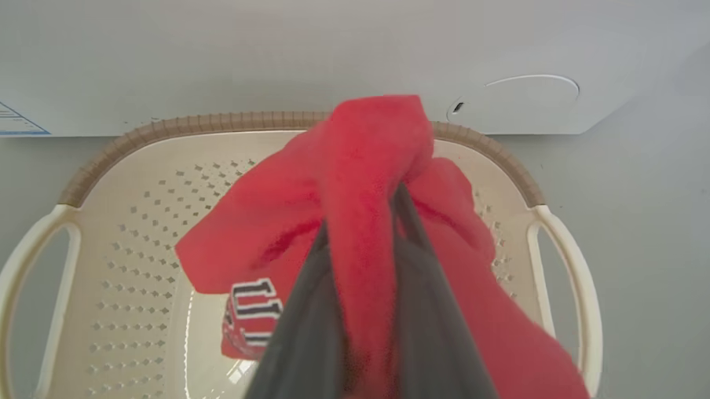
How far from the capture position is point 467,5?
211mm

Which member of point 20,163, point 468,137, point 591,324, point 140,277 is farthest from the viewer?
point 20,163

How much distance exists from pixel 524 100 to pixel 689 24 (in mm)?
122

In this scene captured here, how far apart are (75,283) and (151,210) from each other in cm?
7.5

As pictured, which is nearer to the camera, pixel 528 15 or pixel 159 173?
pixel 528 15

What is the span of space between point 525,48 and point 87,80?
12.25 inches

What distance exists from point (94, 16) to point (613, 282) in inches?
18.66

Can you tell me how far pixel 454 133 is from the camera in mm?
249

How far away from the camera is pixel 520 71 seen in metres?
0.274

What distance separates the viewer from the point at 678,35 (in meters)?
0.236

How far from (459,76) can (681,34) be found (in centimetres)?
15.3

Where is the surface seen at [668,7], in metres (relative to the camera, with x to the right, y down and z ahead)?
(0.193, -0.117, 0.210)

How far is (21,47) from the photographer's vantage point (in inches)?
9.55

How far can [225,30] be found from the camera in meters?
0.230

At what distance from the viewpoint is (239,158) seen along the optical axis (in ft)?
0.937

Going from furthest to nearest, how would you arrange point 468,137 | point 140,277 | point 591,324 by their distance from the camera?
point 140,277 > point 468,137 > point 591,324

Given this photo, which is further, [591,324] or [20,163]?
[20,163]

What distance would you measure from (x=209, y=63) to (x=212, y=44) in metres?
0.021

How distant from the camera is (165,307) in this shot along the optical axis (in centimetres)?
33.3

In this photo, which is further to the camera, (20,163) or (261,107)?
(20,163)

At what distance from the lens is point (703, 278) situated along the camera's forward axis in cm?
37.6

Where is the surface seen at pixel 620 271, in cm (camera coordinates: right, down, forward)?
(26.7, 7.4, 37.7)

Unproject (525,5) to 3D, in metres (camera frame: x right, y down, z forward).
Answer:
(0.100, -0.114, 0.210)
